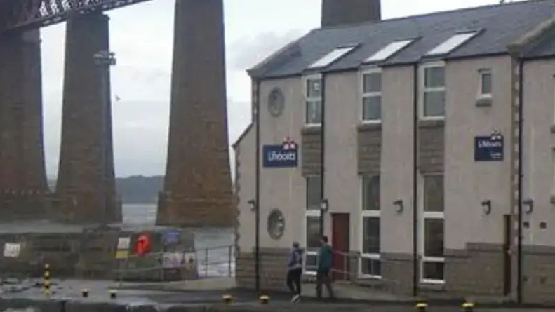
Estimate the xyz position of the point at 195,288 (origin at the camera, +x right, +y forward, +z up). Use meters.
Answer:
(-2.30, 44.67, -3.73)

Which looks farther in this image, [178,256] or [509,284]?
[178,256]

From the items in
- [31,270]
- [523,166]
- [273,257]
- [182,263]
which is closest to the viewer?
[523,166]

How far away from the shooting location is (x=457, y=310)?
104 feet

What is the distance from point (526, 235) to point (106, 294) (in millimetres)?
12494

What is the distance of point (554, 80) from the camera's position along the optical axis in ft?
116

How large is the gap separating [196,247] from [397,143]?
39247 millimetres

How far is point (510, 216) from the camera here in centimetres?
3658

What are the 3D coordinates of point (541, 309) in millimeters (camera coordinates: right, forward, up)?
(5177, 30865, -3018)

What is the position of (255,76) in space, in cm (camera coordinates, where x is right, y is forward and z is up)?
(-62, 4561, 229)

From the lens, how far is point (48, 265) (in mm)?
59162

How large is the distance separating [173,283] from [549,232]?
15493 mm

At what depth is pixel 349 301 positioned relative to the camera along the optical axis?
37086 mm

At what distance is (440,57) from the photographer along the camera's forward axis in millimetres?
38738

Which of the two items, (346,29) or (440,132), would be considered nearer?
(440,132)

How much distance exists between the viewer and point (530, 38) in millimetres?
36291

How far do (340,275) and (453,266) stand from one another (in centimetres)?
459

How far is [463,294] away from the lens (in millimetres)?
37464

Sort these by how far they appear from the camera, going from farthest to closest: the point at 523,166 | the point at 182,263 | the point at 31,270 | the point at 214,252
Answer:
the point at 214,252
the point at 31,270
the point at 182,263
the point at 523,166

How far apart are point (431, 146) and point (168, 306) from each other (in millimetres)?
7686

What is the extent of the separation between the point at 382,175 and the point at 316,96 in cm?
393

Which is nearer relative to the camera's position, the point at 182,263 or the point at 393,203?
the point at 393,203

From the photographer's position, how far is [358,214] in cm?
4125
